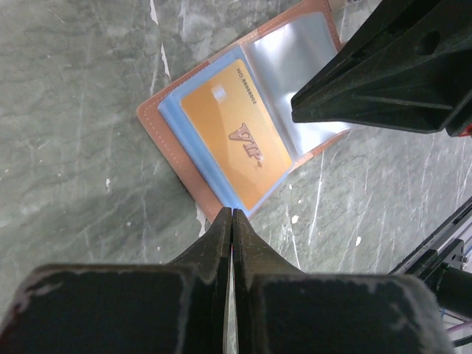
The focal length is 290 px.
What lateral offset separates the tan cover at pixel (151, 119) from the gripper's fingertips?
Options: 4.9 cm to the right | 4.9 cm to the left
4.9 cm to the left
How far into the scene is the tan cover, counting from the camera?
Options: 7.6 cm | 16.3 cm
16.3 cm
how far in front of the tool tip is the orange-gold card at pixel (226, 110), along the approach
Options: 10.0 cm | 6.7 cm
6.7 cm
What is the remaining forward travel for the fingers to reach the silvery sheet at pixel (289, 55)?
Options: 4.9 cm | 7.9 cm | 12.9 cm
12.9 cm
